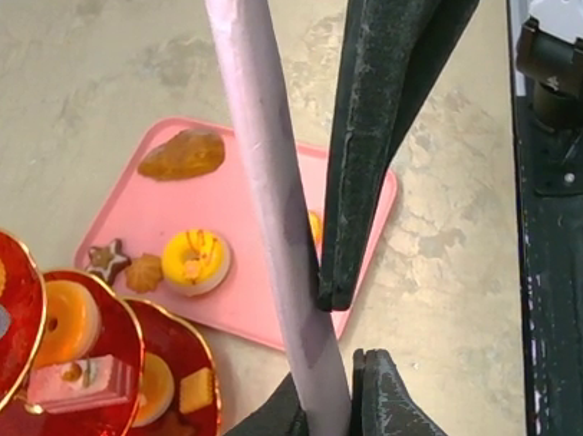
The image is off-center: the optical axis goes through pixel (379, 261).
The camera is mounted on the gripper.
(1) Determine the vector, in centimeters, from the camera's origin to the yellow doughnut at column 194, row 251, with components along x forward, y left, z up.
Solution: [61.4, 18.4, 0.9]
